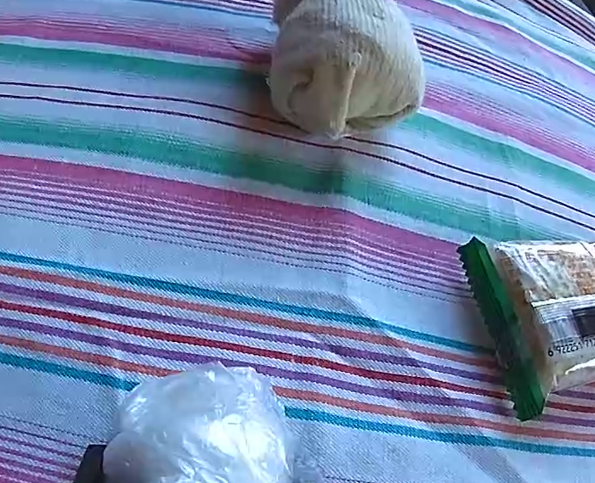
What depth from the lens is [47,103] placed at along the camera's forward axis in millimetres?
172

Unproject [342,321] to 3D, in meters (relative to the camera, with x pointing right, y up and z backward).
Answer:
(0.013, -0.023, -0.150)

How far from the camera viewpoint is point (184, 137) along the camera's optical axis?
176 mm

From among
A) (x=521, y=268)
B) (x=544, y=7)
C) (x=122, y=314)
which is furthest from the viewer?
(x=544, y=7)

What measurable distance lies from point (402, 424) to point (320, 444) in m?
0.026

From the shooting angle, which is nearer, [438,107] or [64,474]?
[64,474]

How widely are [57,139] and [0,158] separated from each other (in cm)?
2.1

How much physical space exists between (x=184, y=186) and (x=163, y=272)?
3.3cm

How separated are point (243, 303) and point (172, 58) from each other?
0.369 ft

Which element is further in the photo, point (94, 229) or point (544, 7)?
point (544, 7)

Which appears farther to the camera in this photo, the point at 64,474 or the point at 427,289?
the point at 427,289

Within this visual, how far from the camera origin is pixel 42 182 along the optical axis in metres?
0.152

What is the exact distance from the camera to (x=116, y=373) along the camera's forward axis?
124 mm

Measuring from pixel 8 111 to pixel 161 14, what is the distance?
0.290ft

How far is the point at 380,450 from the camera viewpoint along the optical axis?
13.1 centimetres

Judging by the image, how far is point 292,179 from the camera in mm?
178

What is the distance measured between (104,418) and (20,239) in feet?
0.198

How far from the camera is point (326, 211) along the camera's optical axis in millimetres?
171

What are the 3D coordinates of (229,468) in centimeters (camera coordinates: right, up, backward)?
(-1.1, -4.0, -8.6)

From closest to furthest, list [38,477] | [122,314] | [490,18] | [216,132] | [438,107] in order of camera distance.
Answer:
[38,477] → [122,314] → [216,132] → [438,107] → [490,18]

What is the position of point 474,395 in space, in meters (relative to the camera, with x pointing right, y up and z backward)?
(0.055, -0.044, -0.148)

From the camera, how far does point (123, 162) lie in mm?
164

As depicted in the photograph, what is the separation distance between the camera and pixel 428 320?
159 millimetres
